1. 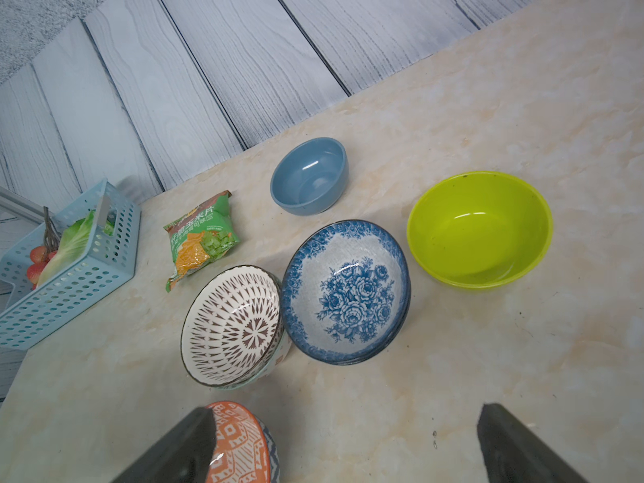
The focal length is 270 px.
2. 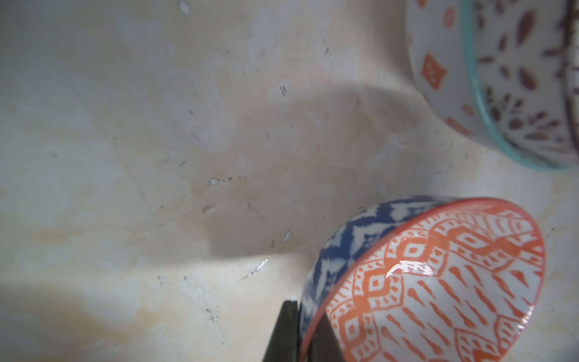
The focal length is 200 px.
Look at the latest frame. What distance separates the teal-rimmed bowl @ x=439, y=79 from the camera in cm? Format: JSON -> {"value_cm": 6.5}
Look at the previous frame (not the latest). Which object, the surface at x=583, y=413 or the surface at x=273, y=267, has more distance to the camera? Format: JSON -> {"value": "surface at x=273, y=267"}
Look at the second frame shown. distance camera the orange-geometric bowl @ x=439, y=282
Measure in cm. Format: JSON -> {"value_cm": 11.9}
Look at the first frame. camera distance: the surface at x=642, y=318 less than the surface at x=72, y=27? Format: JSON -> {"value": true}
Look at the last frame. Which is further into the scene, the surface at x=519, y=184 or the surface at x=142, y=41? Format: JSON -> {"value": "surface at x=519, y=184"}
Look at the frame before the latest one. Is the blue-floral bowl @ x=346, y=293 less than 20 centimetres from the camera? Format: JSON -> {"value": false}
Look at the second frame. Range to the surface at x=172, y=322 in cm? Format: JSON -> {"value_cm": 11.2}
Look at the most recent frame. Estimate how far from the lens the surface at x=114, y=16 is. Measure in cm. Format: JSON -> {"value_cm": 7.1}
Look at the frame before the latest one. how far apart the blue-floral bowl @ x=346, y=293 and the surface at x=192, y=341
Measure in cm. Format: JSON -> {"value_cm": 16.1}
